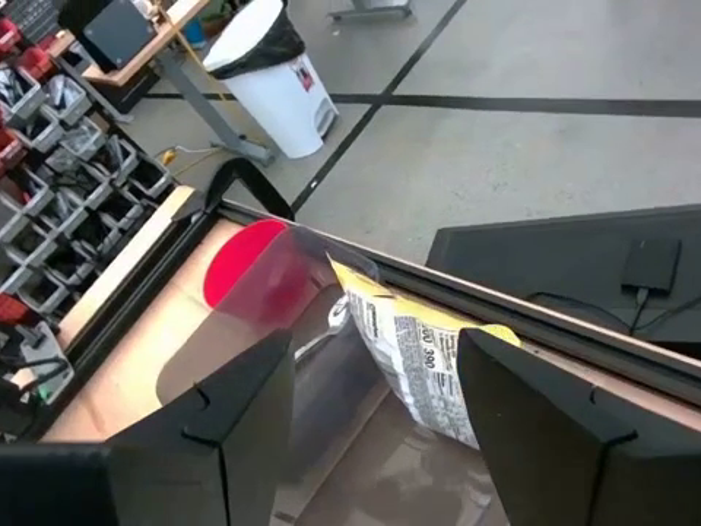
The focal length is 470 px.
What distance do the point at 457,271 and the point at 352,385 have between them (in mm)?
544

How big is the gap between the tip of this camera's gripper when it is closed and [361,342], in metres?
0.245

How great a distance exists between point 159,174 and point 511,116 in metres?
1.560

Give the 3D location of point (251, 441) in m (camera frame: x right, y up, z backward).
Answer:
(-0.015, -0.027, -0.069)

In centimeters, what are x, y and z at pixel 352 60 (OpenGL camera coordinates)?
(0.9, 113.5, -265.1)

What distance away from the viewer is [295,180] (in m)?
2.223

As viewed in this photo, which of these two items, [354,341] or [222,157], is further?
[222,157]

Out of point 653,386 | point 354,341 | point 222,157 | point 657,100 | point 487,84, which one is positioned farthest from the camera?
point 222,157

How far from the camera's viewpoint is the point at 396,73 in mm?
2340

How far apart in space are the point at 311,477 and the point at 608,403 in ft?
1.113

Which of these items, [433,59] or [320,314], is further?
[433,59]

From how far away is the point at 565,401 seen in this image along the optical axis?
7.0cm

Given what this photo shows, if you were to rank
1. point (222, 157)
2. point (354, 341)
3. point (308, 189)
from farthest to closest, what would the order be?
point (222, 157) > point (308, 189) > point (354, 341)

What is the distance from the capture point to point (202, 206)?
0.668m

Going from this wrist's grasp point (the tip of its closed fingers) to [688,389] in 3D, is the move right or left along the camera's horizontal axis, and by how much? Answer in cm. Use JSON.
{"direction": "right", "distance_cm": 18.7}

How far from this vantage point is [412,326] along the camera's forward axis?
0.255 meters

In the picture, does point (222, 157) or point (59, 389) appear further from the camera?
point (222, 157)

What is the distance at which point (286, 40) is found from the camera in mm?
2006

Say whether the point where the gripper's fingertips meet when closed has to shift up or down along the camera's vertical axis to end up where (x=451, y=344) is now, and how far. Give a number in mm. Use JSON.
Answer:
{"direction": "down", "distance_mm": 22}

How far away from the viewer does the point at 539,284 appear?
2.547 feet

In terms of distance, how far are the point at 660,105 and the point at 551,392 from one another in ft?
5.681

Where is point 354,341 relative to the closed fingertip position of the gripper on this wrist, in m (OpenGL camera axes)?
(-0.003, -0.038, -0.237)

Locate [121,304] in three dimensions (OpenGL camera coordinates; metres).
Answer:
(-0.322, -0.059, -0.647)

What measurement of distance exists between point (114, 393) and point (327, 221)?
1412 mm

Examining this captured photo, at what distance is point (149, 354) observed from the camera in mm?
568

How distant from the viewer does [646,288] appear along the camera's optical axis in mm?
685

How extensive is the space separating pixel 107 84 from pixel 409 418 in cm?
214.3
